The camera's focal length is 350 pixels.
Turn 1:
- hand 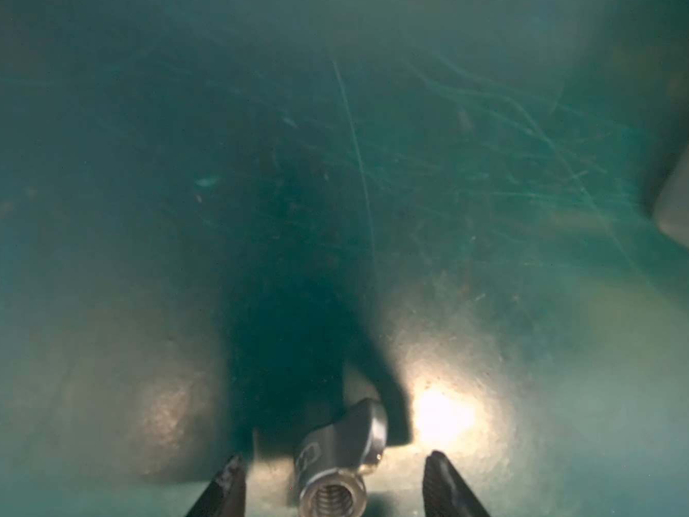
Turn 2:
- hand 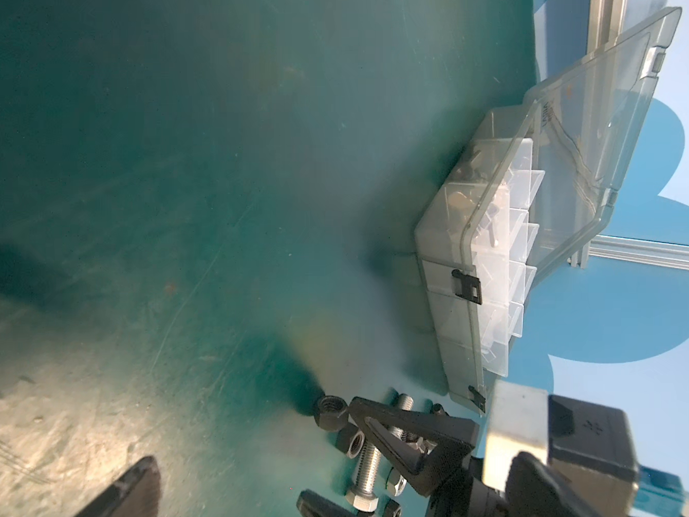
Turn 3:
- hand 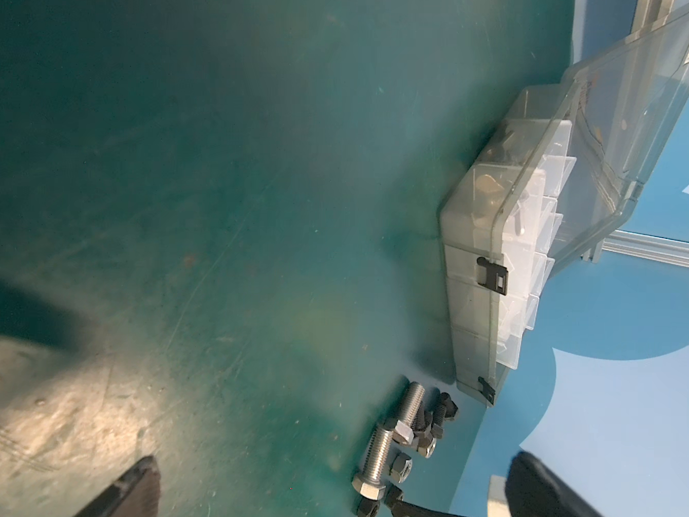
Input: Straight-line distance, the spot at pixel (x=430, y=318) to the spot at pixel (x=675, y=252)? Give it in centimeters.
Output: 70.7 cm
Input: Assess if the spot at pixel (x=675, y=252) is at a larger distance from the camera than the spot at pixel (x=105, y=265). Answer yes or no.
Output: yes
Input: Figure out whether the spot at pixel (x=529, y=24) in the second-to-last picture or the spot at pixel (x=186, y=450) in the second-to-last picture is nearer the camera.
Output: the spot at pixel (x=186, y=450) in the second-to-last picture
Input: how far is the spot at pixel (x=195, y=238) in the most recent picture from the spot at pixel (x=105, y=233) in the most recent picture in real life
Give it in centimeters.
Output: 2.7 cm
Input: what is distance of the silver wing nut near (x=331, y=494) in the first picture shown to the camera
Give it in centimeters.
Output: 9.1 cm
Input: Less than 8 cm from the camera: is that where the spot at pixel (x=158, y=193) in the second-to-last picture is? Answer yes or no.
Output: no
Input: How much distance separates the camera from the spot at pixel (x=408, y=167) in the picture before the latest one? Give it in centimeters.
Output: 25.9 cm
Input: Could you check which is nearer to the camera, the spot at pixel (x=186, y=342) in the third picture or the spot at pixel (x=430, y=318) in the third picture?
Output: the spot at pixel (x=186, y=342) in the third picture
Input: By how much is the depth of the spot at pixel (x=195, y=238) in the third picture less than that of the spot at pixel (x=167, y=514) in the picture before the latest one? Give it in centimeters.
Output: 3.2 cm
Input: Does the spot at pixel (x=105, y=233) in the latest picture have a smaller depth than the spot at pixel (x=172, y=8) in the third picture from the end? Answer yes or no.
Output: no
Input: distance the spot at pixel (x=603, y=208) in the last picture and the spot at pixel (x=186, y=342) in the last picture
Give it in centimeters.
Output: 66.3 cm
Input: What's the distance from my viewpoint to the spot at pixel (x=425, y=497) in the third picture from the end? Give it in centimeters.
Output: 9.0 cm
